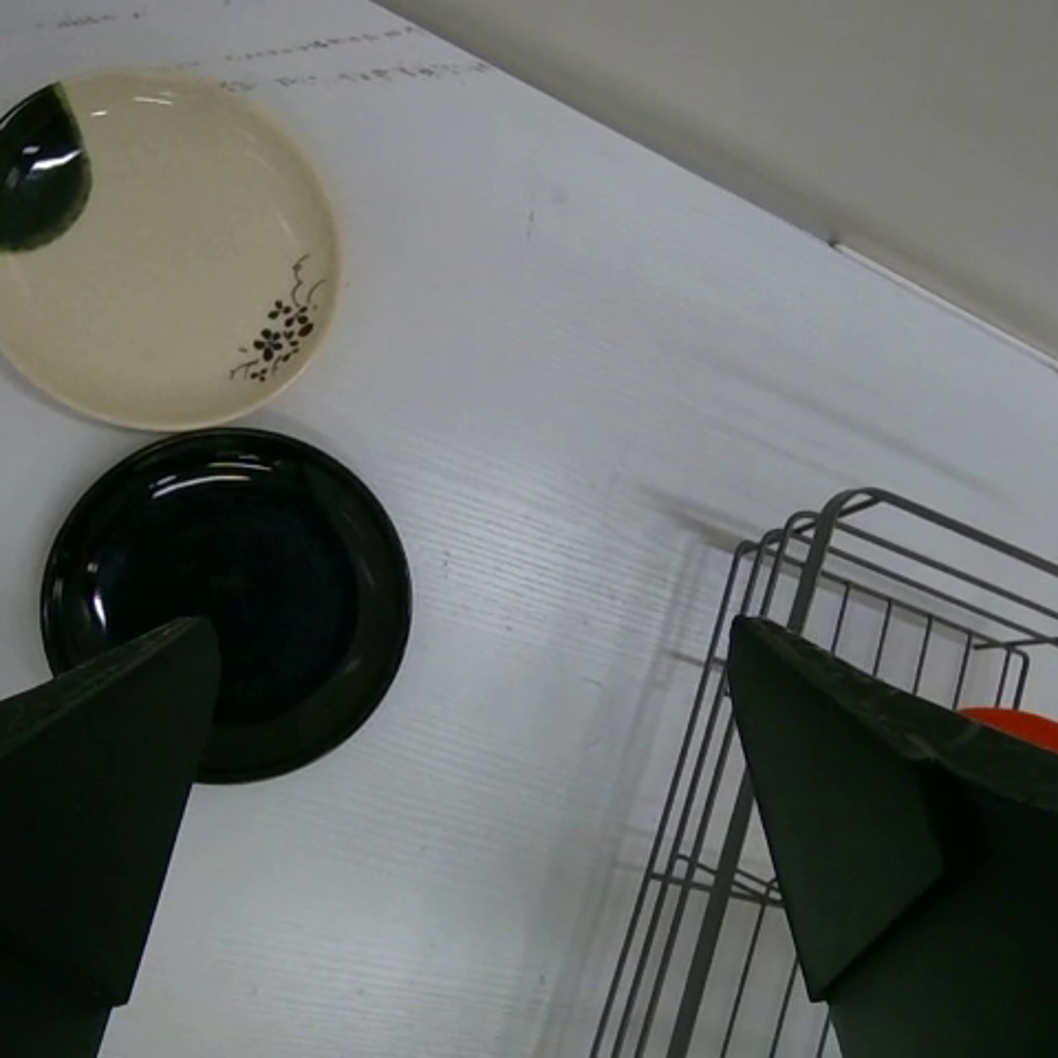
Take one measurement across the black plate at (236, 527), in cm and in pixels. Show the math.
True size ≈ 14.9 cm
Edges: (90, 490), (378, 700)
Size in pixels = √((378 - 90)² + (700 - 490)²) = 356 px
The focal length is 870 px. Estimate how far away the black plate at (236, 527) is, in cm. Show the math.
Depth = focal length · true size / size in pixels = 870 · 14.9 / 356 = 36.4 cm
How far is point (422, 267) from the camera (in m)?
0.409
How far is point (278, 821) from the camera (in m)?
0.381
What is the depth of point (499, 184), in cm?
42.2
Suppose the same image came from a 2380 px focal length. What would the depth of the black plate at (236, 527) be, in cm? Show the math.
Depth = focal length · true size / size in pixels = 2380 · 14.9 / 356 = 99.6 cm
